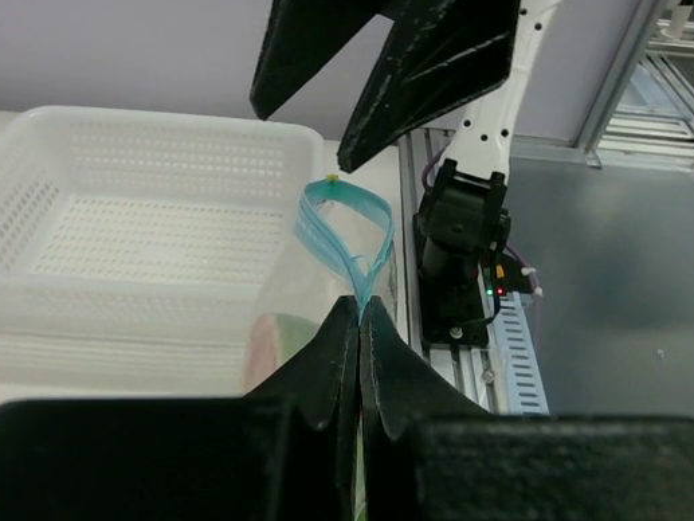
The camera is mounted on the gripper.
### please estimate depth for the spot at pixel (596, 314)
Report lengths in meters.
Roughly 0.585 m.

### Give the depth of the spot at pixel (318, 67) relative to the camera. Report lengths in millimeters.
The depth is 230 mm.

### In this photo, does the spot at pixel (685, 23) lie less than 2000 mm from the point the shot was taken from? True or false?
True.

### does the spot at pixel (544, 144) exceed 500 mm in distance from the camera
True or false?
True.

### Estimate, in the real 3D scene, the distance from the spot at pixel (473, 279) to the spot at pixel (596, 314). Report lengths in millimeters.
It's about 147 mm.

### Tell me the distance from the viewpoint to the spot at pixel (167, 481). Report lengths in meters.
The spot at pixel (167, 481) sits about 0.032 m away.

